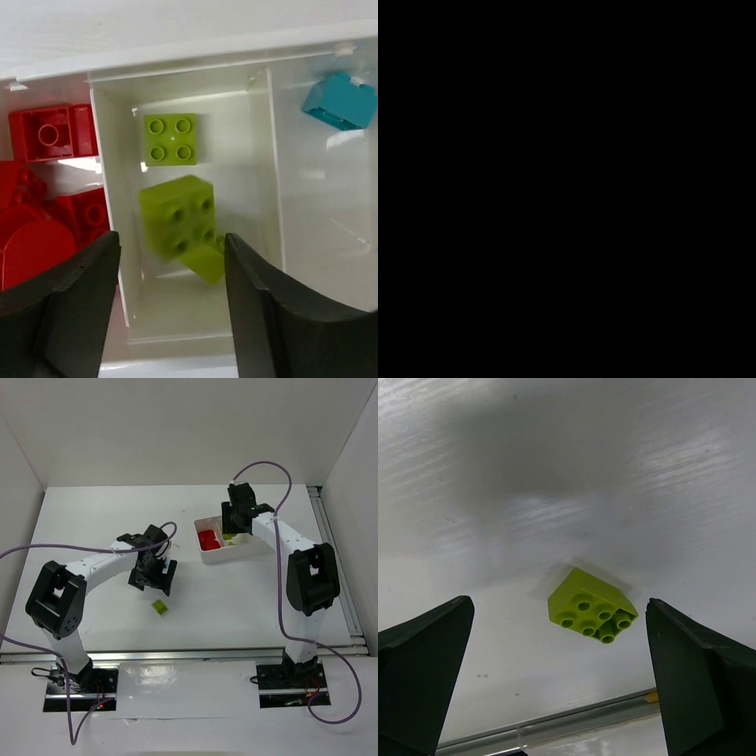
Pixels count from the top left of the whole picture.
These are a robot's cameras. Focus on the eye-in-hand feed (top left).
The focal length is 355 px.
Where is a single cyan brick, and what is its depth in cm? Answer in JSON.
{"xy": [341, 101], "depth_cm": 19.9}
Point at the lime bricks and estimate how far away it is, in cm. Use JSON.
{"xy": [177, 216], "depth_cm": 20.5}
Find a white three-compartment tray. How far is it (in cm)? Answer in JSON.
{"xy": [159, 68], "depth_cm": 15.2}
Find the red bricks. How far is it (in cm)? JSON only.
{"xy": [39, 197], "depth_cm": 22.3}
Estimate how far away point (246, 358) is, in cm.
9.2
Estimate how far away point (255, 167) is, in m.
0.24
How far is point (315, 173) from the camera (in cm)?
23.7
